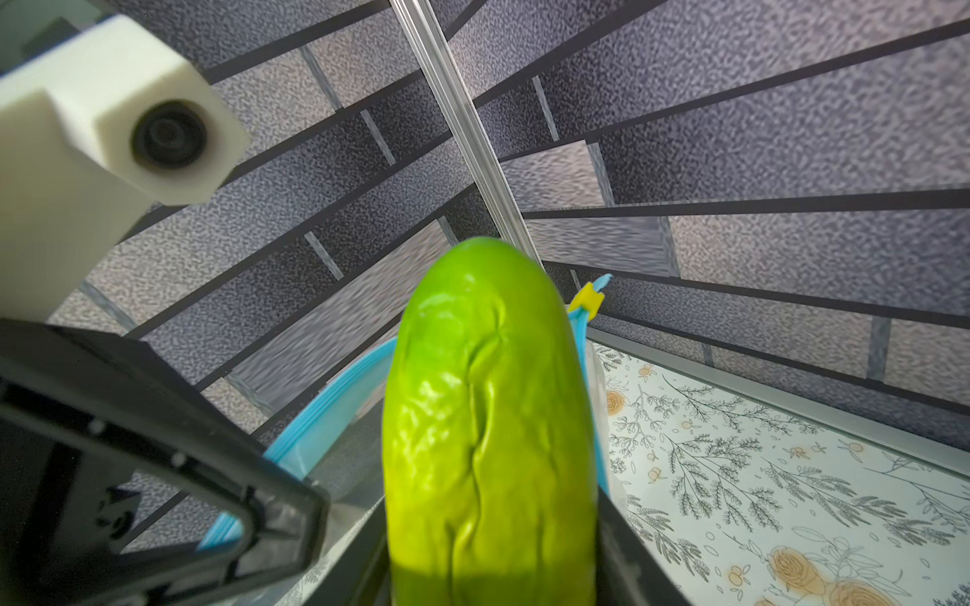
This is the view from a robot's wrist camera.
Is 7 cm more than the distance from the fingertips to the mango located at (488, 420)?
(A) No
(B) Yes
(B) Yes
